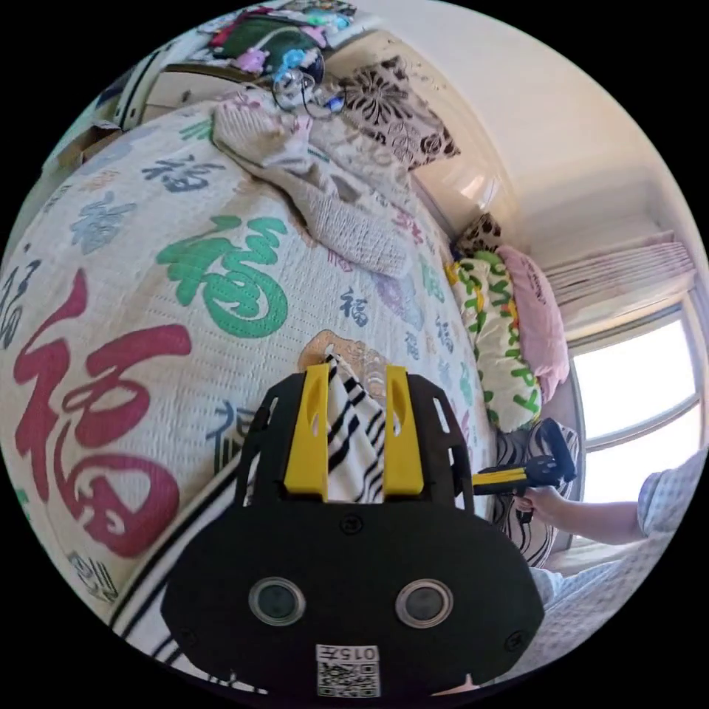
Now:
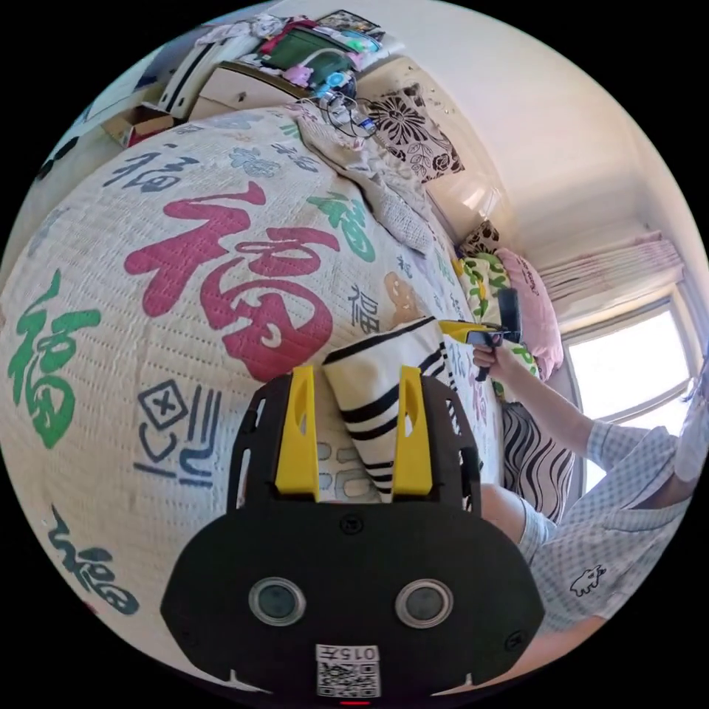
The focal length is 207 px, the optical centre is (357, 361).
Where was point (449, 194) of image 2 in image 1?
[443, 182]
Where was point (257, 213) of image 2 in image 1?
[75, 337]
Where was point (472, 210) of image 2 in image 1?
[470, 201]
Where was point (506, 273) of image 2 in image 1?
[508, 276]
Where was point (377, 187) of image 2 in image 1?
[308, 188]
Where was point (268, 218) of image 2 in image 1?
[86, 340]
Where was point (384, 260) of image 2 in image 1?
[307, 315]
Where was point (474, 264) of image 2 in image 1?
[471, 266]
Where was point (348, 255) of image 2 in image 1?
[215, 350]
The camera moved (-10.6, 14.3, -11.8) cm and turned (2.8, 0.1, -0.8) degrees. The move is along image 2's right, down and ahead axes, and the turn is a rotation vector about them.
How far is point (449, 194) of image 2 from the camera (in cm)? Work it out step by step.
Same point in image 1: (443, 182)
Lens distortion: too large to triangulate
Depth: about 105.1 cm
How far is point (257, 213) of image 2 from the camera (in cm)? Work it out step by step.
Same point in image 1: (75, 337)
Lens distortion: too large to triangulate
Depth: about 17.6 cm
